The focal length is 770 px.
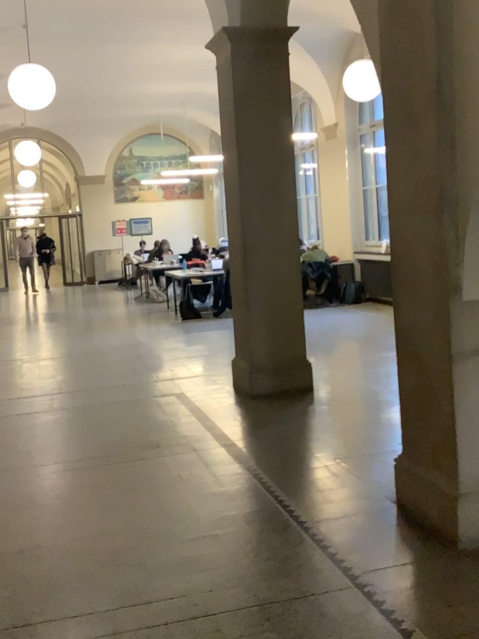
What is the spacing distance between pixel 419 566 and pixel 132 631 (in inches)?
51.1

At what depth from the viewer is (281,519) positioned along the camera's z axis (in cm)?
415

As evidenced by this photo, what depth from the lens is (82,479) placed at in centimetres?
490

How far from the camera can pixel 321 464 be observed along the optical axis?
194 inches

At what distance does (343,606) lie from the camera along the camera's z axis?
322cm

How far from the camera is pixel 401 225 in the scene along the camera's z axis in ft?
13.3

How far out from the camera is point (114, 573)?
3.61m

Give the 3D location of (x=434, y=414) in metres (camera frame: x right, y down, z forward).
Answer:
(0.94, 0.45, 3.81)

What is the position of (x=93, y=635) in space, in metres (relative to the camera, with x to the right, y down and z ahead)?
(-0.57, 1.22, 3.10)

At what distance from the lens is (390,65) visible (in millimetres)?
3839

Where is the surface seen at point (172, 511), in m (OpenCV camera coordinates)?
(-0.37, 1.05, 4.33)

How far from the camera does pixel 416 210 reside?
385cm

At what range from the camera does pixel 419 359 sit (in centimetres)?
397
